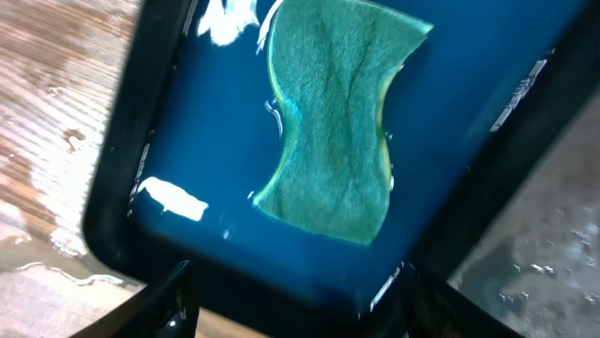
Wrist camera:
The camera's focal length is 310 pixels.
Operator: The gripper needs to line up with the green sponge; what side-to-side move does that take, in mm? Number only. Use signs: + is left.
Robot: -19
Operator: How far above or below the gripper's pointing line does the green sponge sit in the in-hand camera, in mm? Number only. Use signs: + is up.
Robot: +64
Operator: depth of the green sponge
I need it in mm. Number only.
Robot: 133
